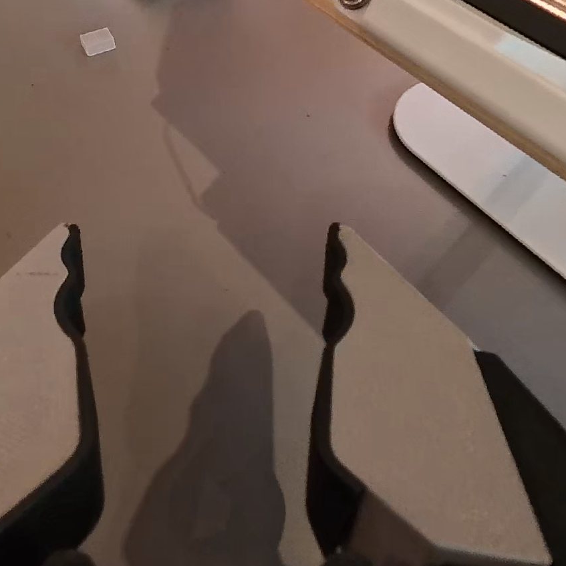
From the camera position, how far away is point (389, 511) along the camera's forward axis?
6.9 centimetres

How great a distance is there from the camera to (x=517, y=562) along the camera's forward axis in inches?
2.59

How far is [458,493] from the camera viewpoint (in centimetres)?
7.3

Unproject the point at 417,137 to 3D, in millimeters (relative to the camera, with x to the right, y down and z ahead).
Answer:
(55, -62, 243)

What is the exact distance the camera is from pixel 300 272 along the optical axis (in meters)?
0.206

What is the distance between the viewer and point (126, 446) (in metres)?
0.165

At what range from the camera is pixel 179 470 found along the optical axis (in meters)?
0.164

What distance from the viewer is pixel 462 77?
131mm

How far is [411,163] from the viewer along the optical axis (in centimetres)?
24.1

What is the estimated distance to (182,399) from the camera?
0.575ft
